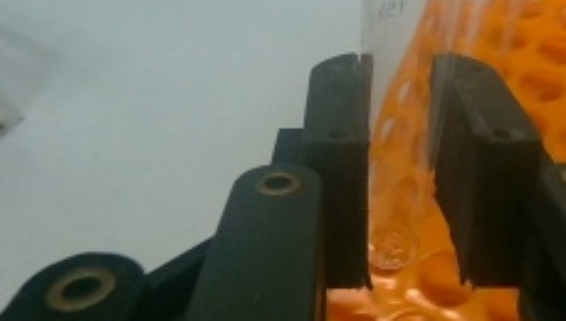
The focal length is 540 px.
Q1. What's the range from the camera to the spot at (164, 174)?
A1. 28.9 centimeters

Q2. Let me know the depth of the spot at (465, 186).
A2. 7.8 centimeters

Q3. Does the camera see the spot at (40, 107) from a shorter distance than the spot at (337, 127)? Return a boolean.
A3. false

Q4. Please estimate how far the spot at (268, 77) lies from the spot at (292, 228).
A4. 25.3 centimeters

Q5. Camera distance of the spot at (268, 77)?
A5. 31.3 centimeters

Q6. How far from the camera would you say the spot at (292, 228) is?
A6. 6.6 centimeters

